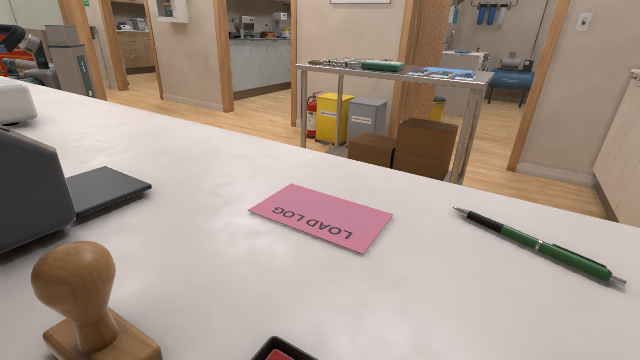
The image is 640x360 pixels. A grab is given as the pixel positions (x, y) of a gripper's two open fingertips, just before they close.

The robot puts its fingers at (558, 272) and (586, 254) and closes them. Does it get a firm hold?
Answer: Yes

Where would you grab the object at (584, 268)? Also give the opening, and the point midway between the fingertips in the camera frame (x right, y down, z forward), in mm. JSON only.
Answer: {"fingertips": [[494, 243], [511, 225]], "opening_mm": 45, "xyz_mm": [173, 51, 302]}

